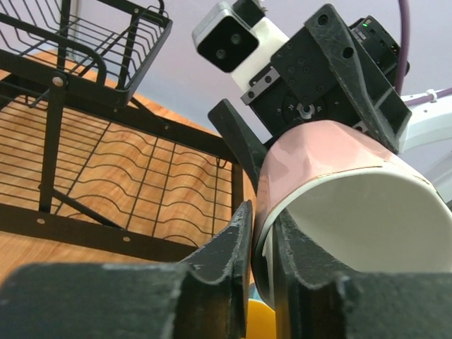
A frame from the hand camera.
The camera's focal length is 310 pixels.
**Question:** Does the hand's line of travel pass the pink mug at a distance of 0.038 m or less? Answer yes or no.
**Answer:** No

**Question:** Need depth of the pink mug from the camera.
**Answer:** Approximately 0.149 m

